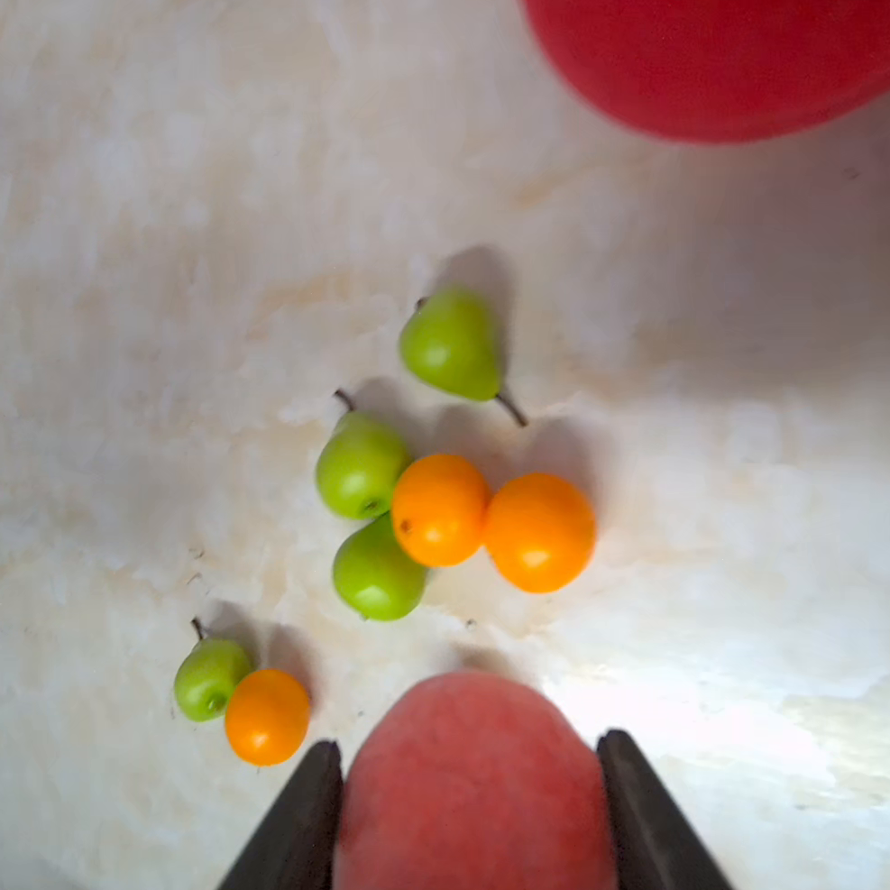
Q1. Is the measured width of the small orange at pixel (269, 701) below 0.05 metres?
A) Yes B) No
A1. A

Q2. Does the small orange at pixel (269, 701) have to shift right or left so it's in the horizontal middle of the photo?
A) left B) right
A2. B

